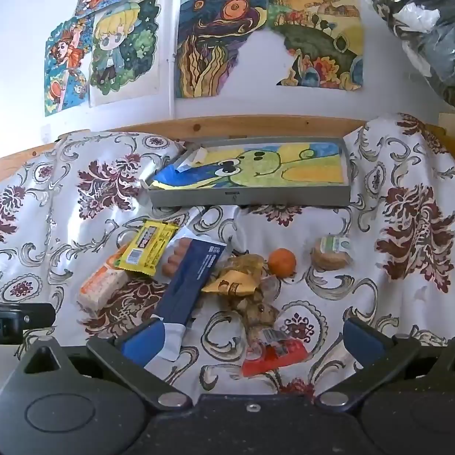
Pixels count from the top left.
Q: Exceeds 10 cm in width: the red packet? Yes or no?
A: no
